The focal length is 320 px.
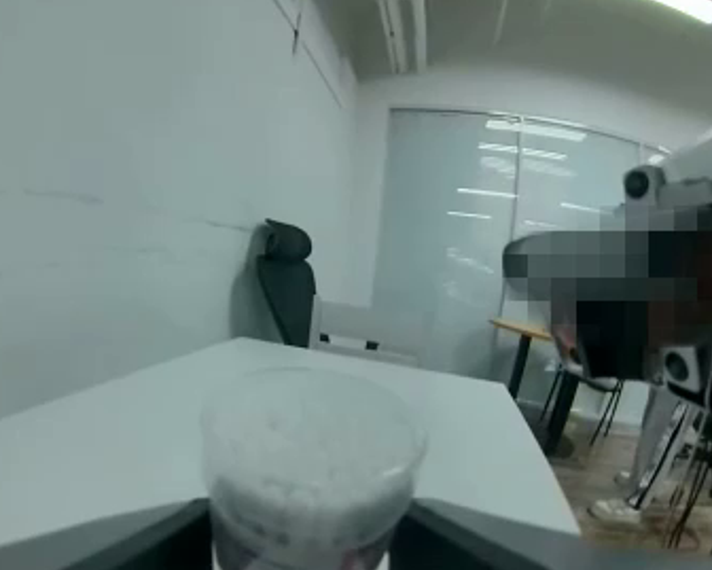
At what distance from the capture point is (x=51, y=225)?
1.507ft

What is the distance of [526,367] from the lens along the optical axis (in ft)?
7.802

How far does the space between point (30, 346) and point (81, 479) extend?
0.444 metres

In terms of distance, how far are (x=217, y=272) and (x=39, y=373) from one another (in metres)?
0.653

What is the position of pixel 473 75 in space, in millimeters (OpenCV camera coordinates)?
(1036, -1818, 2578)

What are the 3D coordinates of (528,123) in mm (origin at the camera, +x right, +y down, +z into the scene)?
(1454, -1374, 2527)

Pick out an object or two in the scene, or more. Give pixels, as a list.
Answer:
- cotton swab container (314, 492)

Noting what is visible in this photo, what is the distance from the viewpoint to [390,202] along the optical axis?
2.715 meters

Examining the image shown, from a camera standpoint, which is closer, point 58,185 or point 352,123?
point 58,185

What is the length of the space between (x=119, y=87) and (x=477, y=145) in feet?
8.605

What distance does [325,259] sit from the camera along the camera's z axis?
2.179m

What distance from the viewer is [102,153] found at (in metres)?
0.564

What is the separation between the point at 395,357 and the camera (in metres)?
0.904

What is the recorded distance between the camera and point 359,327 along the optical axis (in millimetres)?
906

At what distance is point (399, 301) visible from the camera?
2.718 metres

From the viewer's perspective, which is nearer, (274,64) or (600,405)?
(274,64)

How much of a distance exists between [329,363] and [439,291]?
2.191 metres

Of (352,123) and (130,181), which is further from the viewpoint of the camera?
(352,123)
